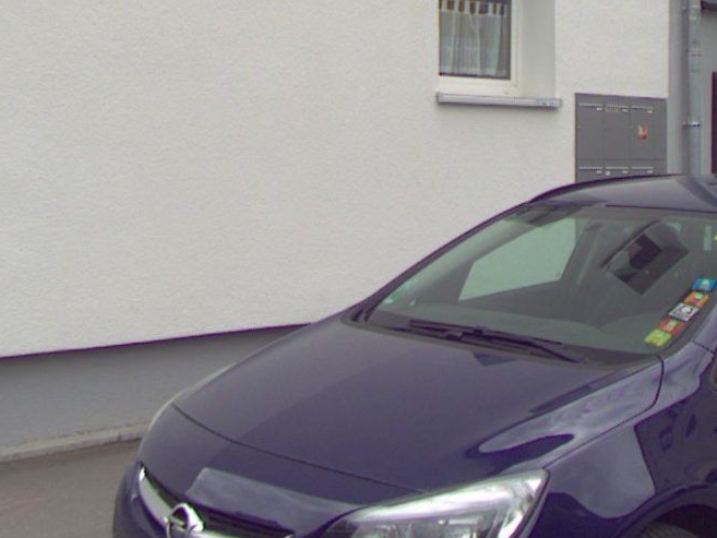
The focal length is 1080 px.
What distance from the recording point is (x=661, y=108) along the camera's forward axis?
26.9 ft

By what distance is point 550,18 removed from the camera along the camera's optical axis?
297 inches

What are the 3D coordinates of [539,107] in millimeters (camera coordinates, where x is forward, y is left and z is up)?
(7425, -1258, 1079)

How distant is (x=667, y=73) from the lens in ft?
27.1

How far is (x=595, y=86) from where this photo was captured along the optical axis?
7.78 metres

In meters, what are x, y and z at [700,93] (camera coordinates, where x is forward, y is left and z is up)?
(8.29, -2.64, 1.31)

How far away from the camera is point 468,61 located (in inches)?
297

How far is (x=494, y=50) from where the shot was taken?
7899 mm

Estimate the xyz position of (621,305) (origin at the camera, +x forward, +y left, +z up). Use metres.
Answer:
(4.60, -1.11, -0.14)

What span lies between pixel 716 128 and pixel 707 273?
5714mm

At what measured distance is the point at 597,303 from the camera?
492 cm

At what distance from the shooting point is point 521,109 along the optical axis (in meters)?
7.33

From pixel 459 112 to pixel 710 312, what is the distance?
2.51m

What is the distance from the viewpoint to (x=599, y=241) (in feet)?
15.9
